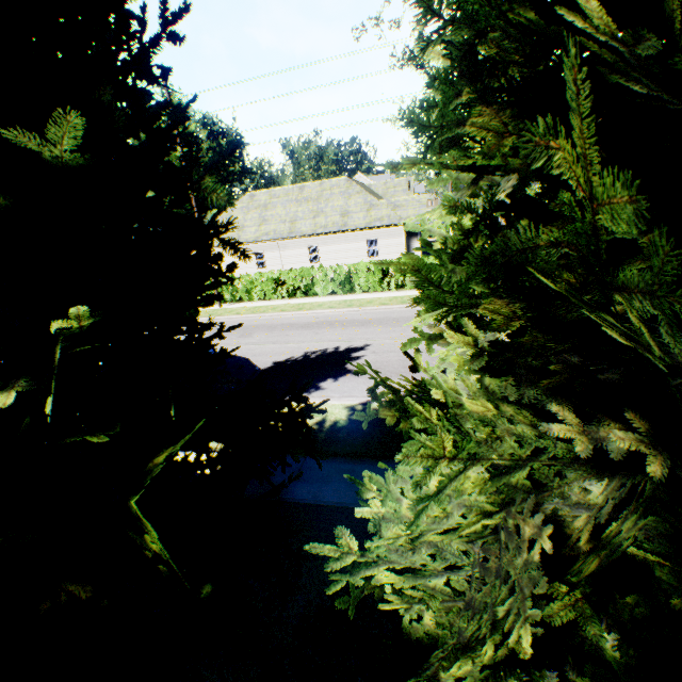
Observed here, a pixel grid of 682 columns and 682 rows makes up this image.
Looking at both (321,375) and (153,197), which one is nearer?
(153,197)

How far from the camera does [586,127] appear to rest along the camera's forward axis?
2.19 feet

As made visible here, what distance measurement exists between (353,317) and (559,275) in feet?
47.8

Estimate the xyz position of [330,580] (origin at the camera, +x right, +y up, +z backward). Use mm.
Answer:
(-127, -2995, -4270)

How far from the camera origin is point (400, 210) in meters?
27.5

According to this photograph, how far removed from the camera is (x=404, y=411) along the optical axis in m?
7.48

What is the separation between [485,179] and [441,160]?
0.60 meters

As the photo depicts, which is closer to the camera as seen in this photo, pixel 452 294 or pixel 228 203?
pixel 452 294

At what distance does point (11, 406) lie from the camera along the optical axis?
2.31 m

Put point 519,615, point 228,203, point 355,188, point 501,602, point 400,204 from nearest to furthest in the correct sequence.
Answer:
point 519,615 → point 501,602 → point 228,203 → point 400,204 → point 355,188

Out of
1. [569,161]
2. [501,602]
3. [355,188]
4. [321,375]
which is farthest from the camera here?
[355,188]

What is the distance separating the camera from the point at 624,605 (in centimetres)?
145

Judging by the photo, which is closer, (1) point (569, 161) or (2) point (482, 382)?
(1) point (569, 161)

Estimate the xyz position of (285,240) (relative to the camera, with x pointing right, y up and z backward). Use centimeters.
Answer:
(-477, 858, -2906)

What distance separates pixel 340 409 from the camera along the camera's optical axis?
25.9ft

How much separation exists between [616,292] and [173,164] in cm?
261

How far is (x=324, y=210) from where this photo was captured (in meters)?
29.3

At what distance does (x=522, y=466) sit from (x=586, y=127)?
5.48 ft

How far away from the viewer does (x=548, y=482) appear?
1.92 meters

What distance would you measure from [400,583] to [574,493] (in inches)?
46.6

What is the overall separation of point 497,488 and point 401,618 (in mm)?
2773

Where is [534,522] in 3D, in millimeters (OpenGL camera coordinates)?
(944, -887, -1664)

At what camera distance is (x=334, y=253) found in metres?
28.5
